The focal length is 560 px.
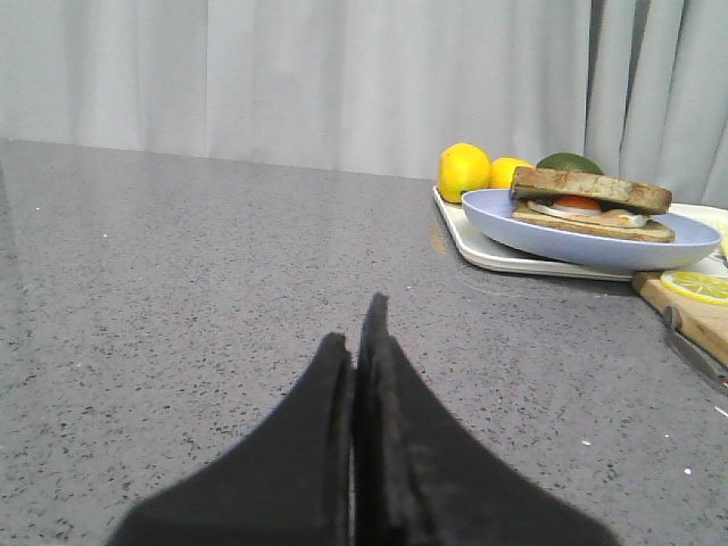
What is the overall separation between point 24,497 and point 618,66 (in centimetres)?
77.2

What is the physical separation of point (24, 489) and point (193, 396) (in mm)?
79

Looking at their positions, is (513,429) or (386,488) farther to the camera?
(513,429)

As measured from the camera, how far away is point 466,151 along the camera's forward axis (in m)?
0.648

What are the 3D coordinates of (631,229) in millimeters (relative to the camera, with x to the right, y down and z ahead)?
(237, -16, 499)

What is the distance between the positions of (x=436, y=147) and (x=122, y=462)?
2.071 ft

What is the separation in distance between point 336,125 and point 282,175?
4.24 inches

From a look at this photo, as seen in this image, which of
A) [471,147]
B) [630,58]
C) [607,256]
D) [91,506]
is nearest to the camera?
[91,506]

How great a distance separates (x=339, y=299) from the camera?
0.391 m

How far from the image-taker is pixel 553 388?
307 mm

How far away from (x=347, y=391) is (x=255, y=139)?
2.316 feet

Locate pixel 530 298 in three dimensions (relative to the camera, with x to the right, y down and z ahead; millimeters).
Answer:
(125, 38, 422)

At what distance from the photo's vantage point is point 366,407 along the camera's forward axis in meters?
0.104

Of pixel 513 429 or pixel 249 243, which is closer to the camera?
pixel 513 429

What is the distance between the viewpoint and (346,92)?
75.5 cm

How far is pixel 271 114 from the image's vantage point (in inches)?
30.00

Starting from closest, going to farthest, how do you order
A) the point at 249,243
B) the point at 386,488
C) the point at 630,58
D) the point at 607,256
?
the point at 386,488
the point at 607,256
the point at 249,243
the point at 630,58

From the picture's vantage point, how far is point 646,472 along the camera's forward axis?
0.250 meters

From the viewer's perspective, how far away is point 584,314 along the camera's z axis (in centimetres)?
40.4

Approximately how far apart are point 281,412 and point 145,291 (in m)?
0.321

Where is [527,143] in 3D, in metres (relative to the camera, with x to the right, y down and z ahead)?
(0.226, -0.145, 0.780)

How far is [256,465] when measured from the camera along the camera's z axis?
0.226 ft

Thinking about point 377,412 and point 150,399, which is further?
point 150,399
